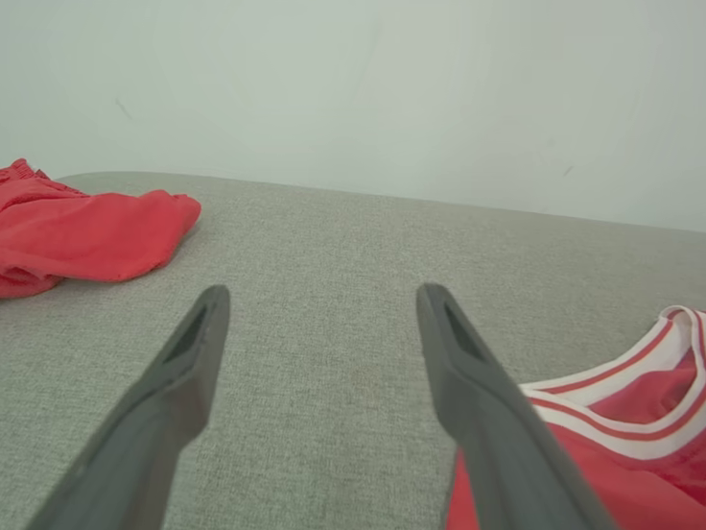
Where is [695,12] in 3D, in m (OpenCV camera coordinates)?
(0.386, -0.285, 0.547)

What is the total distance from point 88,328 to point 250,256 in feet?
0.389

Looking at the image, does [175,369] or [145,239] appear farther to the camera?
[145,239]

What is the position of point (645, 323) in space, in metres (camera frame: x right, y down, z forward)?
(0.189, 0.038, 0.312)

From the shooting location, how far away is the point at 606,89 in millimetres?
589

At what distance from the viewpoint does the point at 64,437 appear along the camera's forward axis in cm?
19.4

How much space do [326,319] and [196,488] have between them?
4.81 inches

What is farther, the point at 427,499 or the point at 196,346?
the point at 427,499

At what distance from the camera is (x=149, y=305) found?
0.896ft

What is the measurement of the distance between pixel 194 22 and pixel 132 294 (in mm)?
417

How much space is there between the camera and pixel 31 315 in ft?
0.842

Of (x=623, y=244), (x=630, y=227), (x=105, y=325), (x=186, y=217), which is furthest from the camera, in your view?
(x=630, y=227)

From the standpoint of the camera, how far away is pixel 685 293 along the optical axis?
0.352 m

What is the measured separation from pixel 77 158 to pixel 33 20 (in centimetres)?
17.5

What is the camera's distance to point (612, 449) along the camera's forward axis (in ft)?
0.686

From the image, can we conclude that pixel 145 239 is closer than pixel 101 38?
Yes

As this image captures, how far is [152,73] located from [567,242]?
1.710 feet

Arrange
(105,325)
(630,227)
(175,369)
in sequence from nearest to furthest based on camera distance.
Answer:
(175,369) < (105,325) < (630,227)

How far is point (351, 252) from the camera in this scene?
13.74 inches

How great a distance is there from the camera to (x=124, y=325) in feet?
0.842

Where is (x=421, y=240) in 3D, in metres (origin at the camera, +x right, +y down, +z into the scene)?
(0.054, -0.019, 0.380)

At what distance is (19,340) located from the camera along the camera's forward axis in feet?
0.786

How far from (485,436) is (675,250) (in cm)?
43.7
